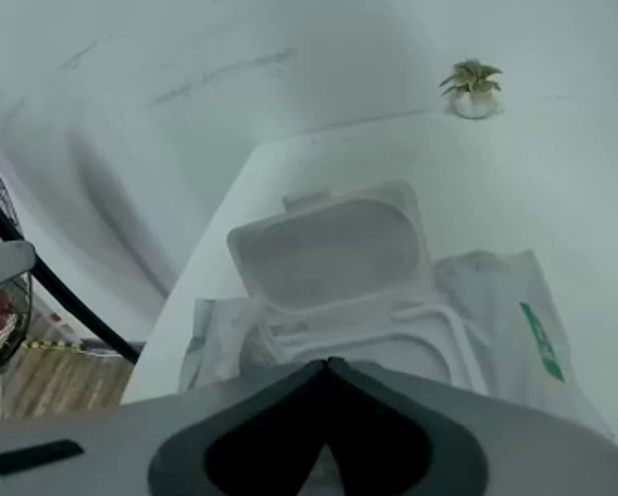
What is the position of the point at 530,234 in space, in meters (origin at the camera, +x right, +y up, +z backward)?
(0.174, 0.008, -0.180)

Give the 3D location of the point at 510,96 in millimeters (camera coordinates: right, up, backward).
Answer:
(340, 253, -358)

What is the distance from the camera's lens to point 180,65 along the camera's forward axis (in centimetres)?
38.8

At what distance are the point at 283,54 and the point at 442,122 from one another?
0.268 m

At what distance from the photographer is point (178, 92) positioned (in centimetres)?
41.9

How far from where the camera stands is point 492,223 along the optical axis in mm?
202

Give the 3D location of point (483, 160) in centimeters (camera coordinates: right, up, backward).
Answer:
(19.7, 9.7, -26.9)

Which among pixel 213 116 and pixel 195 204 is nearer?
pixel 213 116

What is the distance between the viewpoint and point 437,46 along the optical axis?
0.332m

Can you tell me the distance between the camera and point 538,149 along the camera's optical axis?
255mm

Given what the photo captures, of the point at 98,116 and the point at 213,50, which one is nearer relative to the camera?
the point at 213,50

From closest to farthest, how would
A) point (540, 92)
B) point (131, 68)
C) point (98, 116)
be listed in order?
point (540, 92)
point (131, 68)
point (98, 116)

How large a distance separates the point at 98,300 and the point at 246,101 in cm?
91.0

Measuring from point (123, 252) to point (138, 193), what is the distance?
0.740 ft

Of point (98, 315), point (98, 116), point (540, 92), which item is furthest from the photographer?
point (98, 315)

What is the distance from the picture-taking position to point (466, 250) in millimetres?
190

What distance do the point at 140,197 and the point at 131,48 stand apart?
0.311m

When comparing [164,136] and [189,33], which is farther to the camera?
[164,136]

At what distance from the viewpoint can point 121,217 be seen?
0.617m

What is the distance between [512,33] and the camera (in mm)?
292

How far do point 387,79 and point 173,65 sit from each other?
358 mm

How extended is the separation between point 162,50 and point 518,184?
54.7 cm

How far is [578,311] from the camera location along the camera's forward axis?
124 mm
